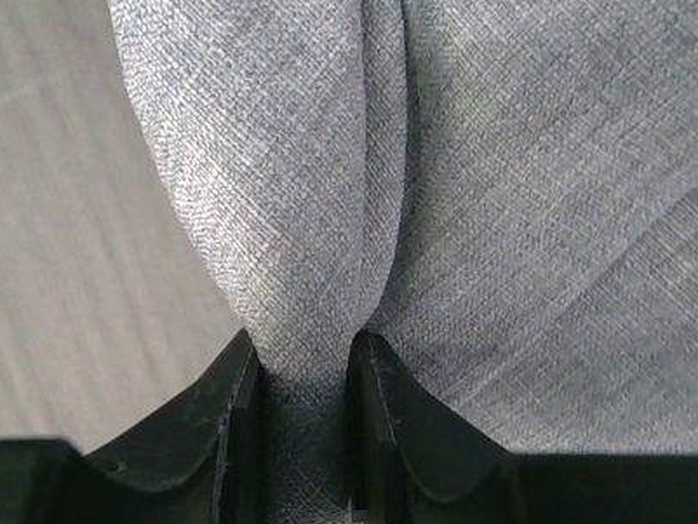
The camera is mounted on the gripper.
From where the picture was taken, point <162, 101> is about 11.2 cm away.
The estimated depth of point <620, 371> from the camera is 13.8 cm.
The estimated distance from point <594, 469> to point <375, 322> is 11.0 cm.
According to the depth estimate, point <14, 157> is 16.0 cm from the camera.
